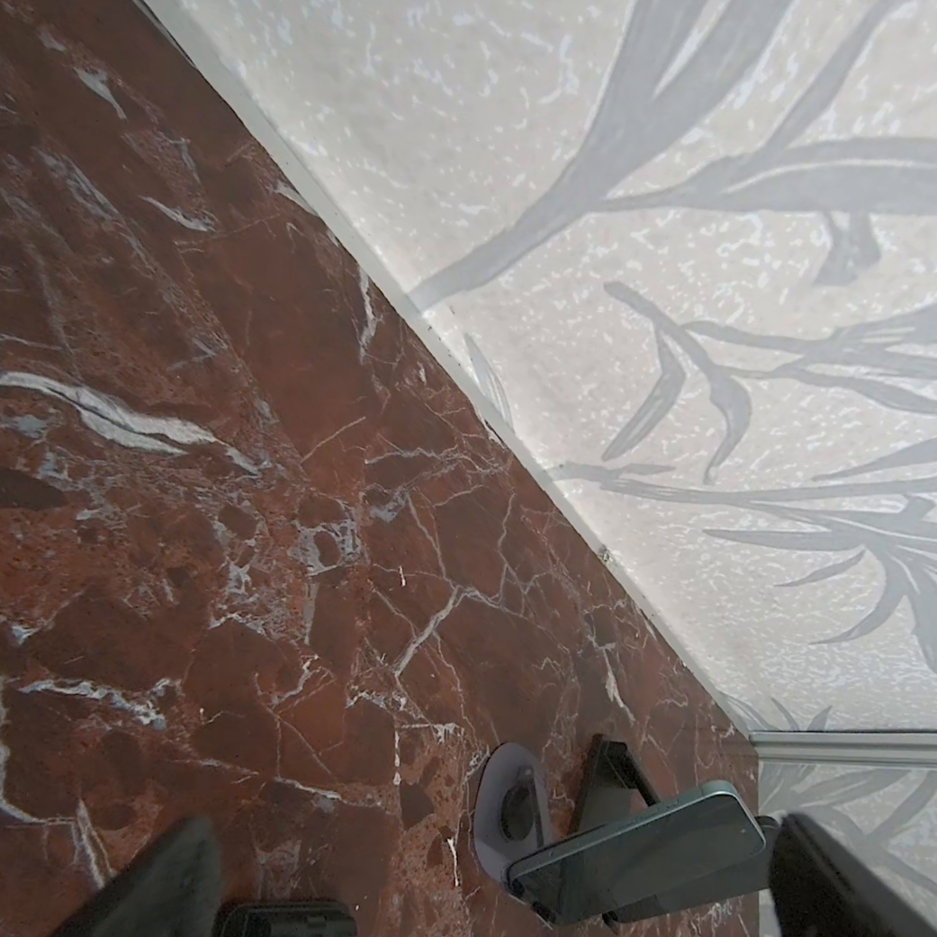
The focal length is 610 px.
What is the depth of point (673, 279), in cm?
41.6
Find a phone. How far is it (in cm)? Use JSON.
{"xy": [626, 861], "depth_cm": 36.2}
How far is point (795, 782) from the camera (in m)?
0.880
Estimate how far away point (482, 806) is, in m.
0.405
